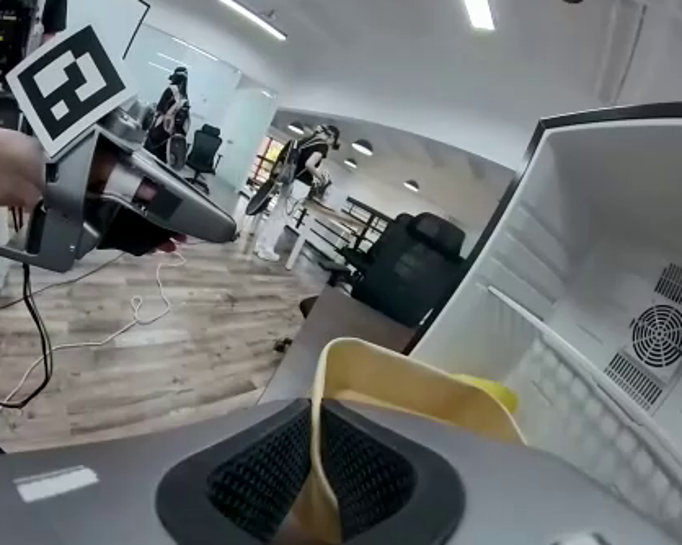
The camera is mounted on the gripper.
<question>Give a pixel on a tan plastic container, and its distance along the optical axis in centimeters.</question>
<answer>(416, 382), 16.7 centimeters</answer>
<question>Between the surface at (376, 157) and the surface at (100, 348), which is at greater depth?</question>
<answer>The surface at (376, 157).</answer>
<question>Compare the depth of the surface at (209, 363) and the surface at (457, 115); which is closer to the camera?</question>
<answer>The surface at (209, 363).</answer>
